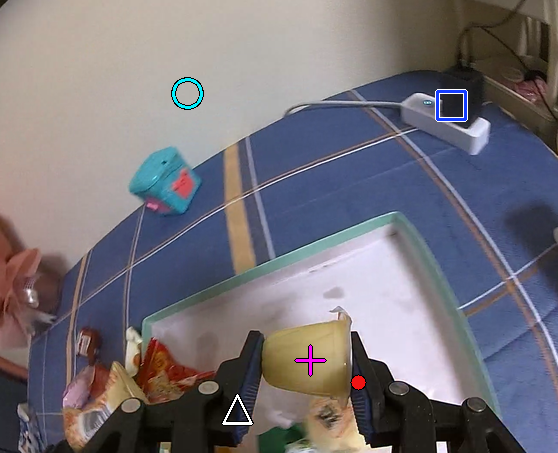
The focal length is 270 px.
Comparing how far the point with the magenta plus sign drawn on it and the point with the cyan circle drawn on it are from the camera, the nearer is the point with the magenta plus sign drawn on it.
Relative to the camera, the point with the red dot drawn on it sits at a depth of 0.08 meters.
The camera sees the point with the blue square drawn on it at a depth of 0.23 meters.
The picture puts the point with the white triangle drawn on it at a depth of 0.07 meters.
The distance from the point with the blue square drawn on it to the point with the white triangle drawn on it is 0.33 meters.
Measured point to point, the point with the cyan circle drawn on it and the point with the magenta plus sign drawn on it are 0.43 meters apart.
